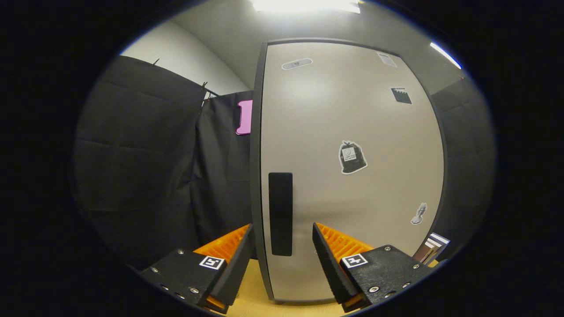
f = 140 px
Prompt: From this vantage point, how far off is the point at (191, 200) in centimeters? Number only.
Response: 95.8

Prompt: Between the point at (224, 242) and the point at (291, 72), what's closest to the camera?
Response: point at (224, 242)

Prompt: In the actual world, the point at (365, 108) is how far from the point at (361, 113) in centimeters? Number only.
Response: 1.4

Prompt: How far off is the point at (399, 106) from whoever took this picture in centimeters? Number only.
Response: 16.1

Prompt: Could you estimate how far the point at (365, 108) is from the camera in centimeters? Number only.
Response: 17.4

